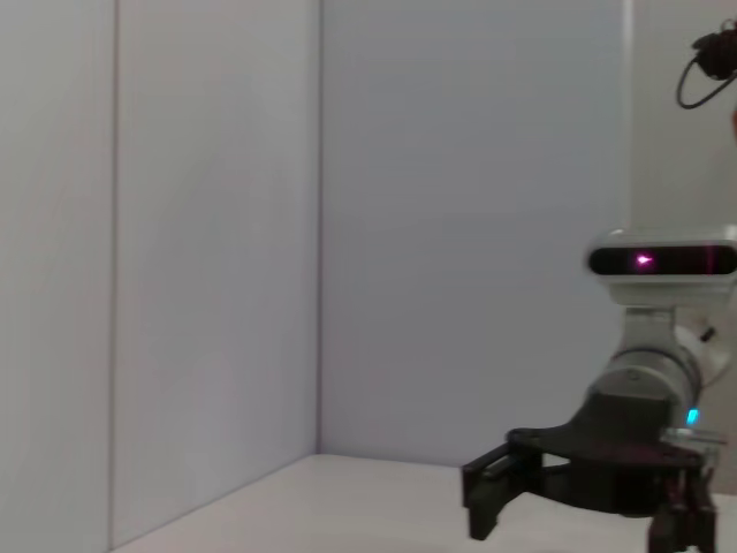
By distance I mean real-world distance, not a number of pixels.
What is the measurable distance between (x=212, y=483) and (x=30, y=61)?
0.440 metres

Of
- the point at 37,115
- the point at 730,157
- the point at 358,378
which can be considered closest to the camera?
the point at 37,115

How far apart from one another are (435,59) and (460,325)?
1.116ft

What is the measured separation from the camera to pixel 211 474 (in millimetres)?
733

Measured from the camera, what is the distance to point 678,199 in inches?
58.74

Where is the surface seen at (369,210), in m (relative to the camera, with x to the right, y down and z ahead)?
(0.011, -0.093, 0.939)

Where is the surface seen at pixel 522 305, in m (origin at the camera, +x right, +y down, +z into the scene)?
(0.198, 0.032, 0.862)

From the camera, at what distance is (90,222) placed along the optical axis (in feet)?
1.881

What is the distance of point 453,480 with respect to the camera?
2.697ft

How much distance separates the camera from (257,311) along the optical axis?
81.5 centimetres

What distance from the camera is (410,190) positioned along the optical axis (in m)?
0.915

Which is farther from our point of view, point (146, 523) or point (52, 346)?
point (146, 523)

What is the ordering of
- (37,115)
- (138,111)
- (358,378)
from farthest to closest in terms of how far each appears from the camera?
(358,378), (138,111), (37,115)

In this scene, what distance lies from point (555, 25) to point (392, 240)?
0.324 metres

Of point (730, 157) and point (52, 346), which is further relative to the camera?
point (730, 157)

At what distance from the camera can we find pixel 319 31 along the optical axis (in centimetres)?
95.8

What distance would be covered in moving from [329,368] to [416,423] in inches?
5.55

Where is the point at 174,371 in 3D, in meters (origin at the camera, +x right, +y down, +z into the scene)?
(-0.178, 0.088, 0.675)

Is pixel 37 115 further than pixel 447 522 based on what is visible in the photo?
No

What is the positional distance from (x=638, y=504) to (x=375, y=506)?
1.328ft

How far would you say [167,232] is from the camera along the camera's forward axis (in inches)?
26.09

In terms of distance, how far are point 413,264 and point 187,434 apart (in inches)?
14.57

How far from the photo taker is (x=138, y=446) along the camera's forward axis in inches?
24.80
